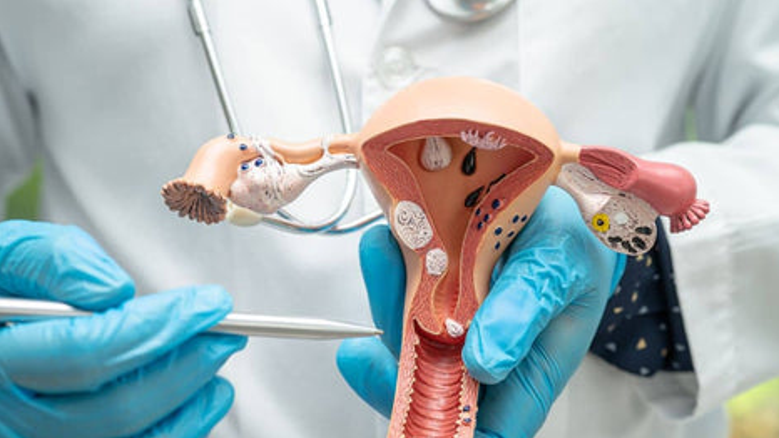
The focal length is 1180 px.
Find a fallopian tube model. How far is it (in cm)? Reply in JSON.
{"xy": [443, 223], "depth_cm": 43.3}
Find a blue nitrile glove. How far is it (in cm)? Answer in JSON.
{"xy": [495, 341], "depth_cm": 40.2}
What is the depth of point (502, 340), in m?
0.403
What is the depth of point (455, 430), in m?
0.407
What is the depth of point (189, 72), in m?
0.498
